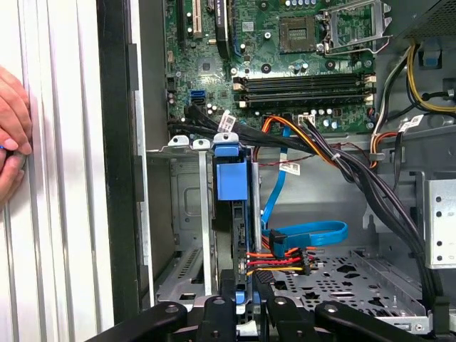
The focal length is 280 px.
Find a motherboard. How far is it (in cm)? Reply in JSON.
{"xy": [249, 58], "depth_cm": 33.6}
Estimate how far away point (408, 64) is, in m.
0.306
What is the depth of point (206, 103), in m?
0.339
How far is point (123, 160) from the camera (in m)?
0.189
